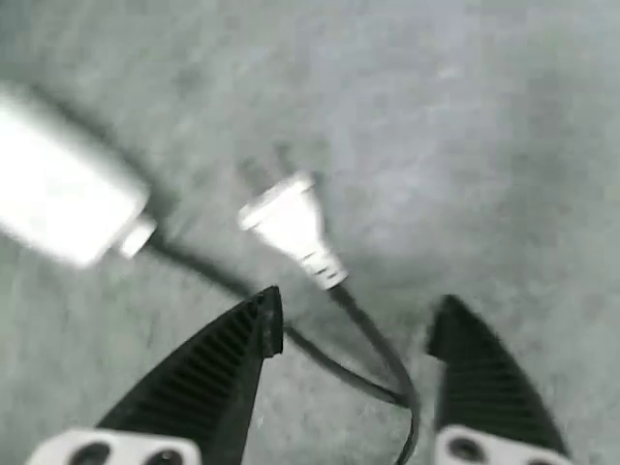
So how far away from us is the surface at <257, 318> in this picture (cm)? 11.5 cm
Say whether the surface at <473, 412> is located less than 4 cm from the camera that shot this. no
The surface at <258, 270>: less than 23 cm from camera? yes
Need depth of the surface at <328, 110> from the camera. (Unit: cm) 14.4 cm
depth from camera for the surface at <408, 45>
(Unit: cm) 14.1 cm
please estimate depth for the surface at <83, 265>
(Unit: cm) 15.2 cm
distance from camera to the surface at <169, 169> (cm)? 14.5 cm
